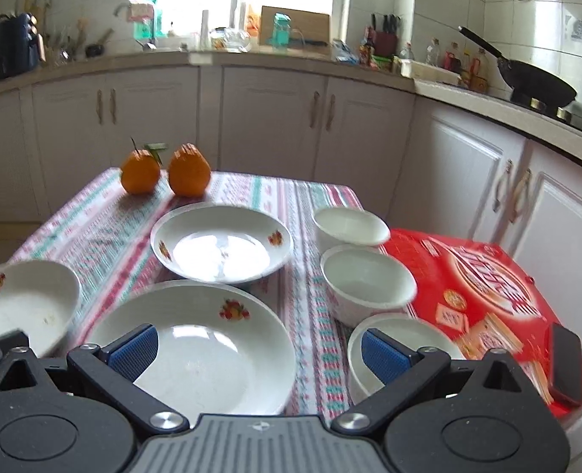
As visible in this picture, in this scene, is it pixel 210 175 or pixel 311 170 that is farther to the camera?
pixel 311 170

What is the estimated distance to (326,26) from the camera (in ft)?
4.493

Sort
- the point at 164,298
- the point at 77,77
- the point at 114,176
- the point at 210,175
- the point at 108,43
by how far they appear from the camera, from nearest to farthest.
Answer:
1. the point at 164,298
2. the point at 210,175
3. the point at 114,176
4. the point at 77,77
5. the point at 108,43

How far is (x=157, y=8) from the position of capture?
4.127ft

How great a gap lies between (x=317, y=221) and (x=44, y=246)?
0.422 m

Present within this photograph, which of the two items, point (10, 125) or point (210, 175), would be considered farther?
point (10, 125)

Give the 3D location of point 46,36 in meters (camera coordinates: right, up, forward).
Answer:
(-1.329, 1.176, 1.109)

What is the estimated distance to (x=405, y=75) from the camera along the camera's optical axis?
114.3 cm

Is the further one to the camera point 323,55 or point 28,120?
point 323,55

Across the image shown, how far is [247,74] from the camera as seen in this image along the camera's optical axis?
105.7cm

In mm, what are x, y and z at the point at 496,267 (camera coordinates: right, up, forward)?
(406, -53, 527)

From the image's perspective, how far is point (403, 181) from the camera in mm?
1297

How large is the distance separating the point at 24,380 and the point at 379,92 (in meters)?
1.310

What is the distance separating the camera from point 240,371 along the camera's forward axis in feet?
0.863

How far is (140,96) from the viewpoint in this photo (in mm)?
1032

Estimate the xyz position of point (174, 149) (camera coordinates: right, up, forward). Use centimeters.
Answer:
(-45.6, 35.3, 116.8)

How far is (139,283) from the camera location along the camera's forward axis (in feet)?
1.147

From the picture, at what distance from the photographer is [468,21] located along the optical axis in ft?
3.840

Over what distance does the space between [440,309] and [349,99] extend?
0.972 m

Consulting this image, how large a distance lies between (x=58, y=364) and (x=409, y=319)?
0.925ft

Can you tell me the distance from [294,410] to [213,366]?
82 mm

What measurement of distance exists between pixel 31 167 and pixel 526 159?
1.838m

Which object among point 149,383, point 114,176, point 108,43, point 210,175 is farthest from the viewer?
point 108,43
